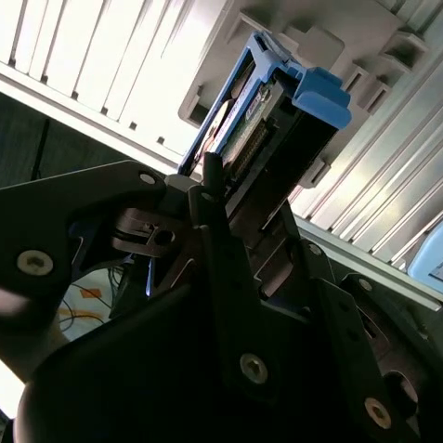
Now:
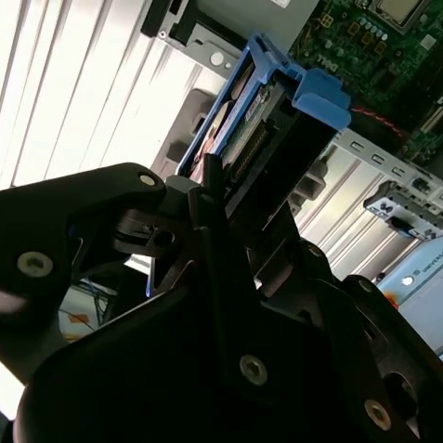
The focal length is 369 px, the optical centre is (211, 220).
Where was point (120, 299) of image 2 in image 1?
[137, 268]
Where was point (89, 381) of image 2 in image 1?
on the gripper
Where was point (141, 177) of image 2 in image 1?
on the gripper
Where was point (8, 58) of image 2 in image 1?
out of view
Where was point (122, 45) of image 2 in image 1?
out of view
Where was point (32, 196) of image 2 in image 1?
on the gripper
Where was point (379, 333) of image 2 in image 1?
on the gripper
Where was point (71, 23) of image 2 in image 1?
out of view
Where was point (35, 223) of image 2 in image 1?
on the gripper
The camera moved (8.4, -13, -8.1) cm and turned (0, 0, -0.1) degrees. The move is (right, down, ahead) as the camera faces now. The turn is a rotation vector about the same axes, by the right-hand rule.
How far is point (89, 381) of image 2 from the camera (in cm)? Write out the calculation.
In image 1: it moves with the camera, so can't triangulate
Depth: about 5.9 cm
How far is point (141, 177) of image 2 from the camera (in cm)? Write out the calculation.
In image 1: it moves with the camera, so can't triangulate
Depth: about 11.1 cm
